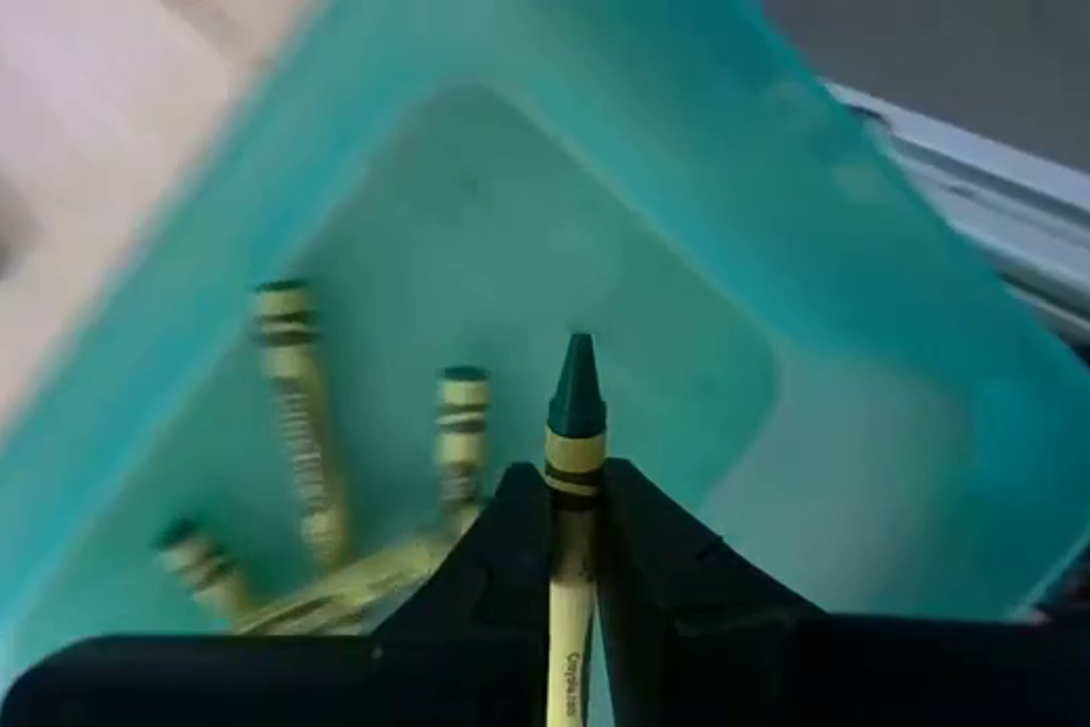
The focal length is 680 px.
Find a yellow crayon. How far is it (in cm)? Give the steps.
Position in the image: (289, 331)
Endpoints: (278, 283), (329, 569)
Span in pixels = sqrt((329 - 278)^2 + (569 - 283)^2) = 291 px
Actual span ≈ 6.2 cm
Depth = focal length * actual span / span in pixels = 680 * 6.2 / 291 = 14.5 cm
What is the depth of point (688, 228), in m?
0.144
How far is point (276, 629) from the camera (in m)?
0.143
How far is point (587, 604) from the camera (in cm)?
8.8
